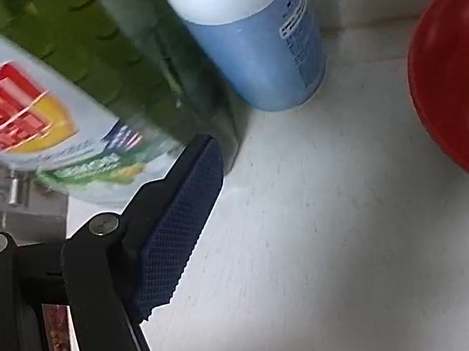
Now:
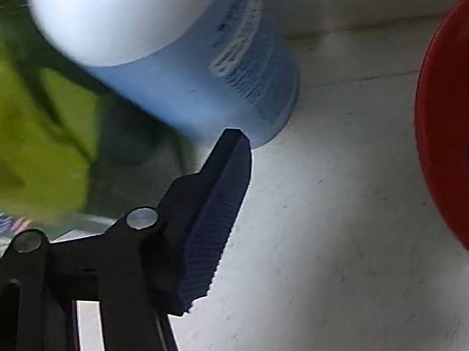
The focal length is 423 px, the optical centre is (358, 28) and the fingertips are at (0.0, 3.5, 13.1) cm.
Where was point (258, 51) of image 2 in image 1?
[304, 26]
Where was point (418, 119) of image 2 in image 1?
[413, 90]
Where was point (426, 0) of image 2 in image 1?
[416, 1]
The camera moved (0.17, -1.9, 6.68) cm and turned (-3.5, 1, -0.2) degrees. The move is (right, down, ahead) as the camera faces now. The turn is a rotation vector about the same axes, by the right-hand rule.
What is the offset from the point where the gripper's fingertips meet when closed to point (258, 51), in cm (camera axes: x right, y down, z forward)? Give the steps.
Same point in image 1: (304, 26)
Lens distortion: small
Without the rotation = (304, 26) rotated by (3.5, -1, 0.2) degrees = (296, 0)
Shift in y = 0 - 51 = -51 px
Pixels from centre = 0 - 28 = -28 px
Depth = (focal length * move down - pixels from centre * move ahead) / shift = (423 * (-1.9) - (-28) * 6.68) / (-51) = (-803.7 - (-187.04)) / (-51) = -616.66 / (-51) = 12.1 cm
Right of the camera = (x - centre x) * depth / focal length = (258 - 358) * 12.1 / 423 = -2.9 cm
Down from the camera = (y - centre y) * depth / focal length = (51 - 28) * 12.1 / 423 = 0.7 cm
From the fingertips = (right, down, depth) - fingertips = (-2.9, 0.7, 12.1) - (0.0, 3.5, 13.1) = (-2.9, -2.8, -1.0) cm
Between the fingers? no
